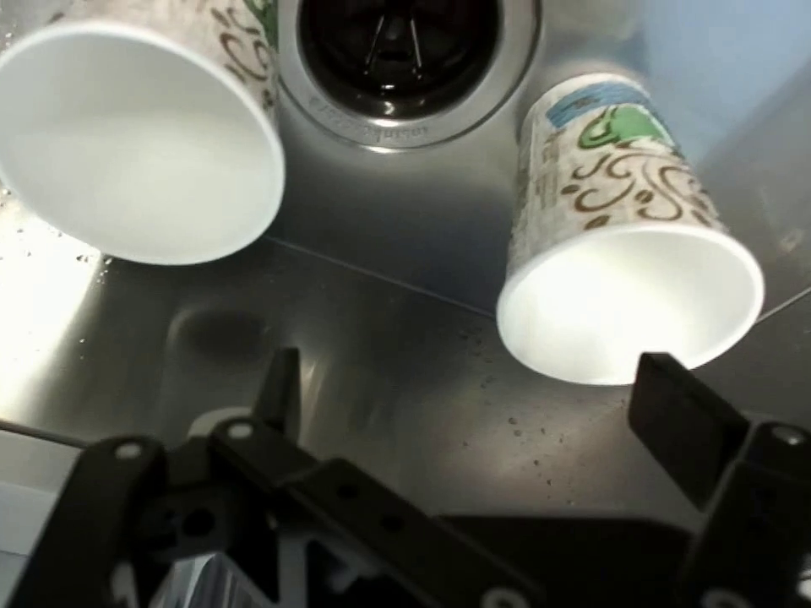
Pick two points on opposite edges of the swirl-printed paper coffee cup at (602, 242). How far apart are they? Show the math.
Actual size ≈ 8.1 cm
Edges: (496, 312), (698, 181)
Apparent size = sqrt((698 - 496)^2 + (312 - 181)^2) = 241 px
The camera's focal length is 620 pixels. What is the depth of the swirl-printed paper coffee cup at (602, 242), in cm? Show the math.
Distance = focal length * actual size / apparent size = 620 * 8.1 / 241 = 20.8 cm
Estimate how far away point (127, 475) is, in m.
0.100
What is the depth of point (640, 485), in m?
0.433
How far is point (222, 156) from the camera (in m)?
0.198
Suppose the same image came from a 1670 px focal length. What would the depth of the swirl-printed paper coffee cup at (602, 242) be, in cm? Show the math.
Distance = focal length * actual size / apparent size = 1670 * 8.1 / 241 = 56.1 cm
